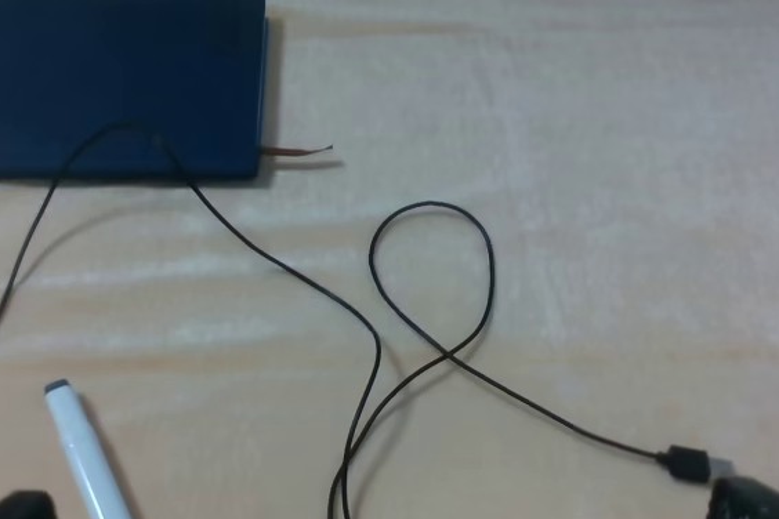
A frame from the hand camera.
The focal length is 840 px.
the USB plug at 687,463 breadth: 1.6 centimeters
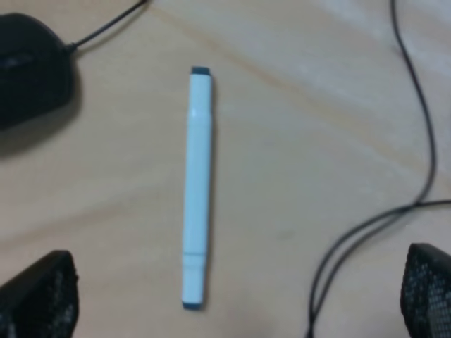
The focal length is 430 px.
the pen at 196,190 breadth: 1.5 centimeters
